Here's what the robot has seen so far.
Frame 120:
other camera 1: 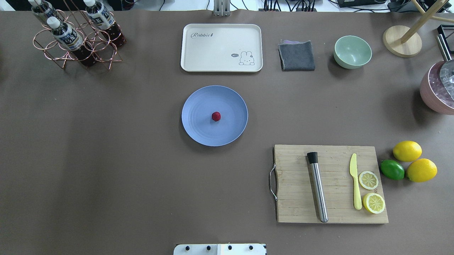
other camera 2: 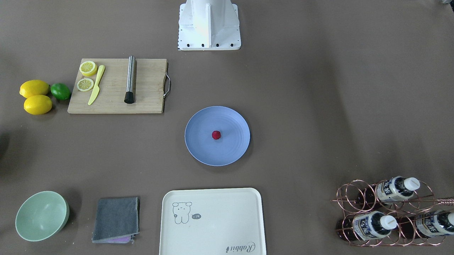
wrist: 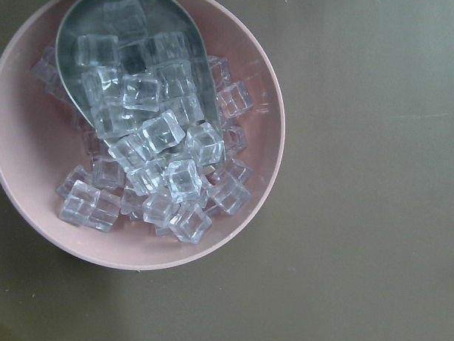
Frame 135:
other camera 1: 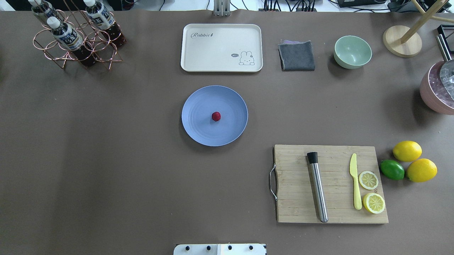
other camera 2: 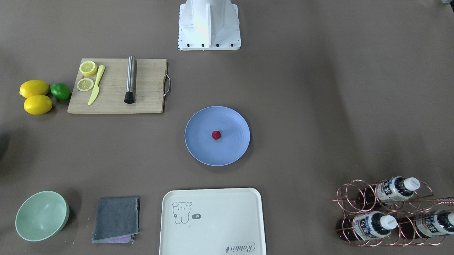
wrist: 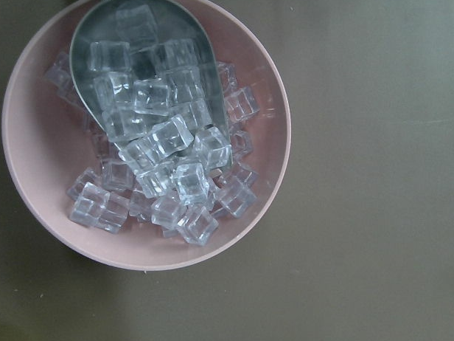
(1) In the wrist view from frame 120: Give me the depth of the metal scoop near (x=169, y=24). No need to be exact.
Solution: 23 centimeters.
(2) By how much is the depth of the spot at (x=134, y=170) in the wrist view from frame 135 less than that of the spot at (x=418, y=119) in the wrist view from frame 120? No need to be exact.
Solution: 12 centimeters.
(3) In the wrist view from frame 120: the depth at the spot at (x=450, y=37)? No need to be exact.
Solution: 38 centimeters.
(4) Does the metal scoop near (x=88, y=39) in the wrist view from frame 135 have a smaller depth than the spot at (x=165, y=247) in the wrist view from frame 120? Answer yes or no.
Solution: Yes.
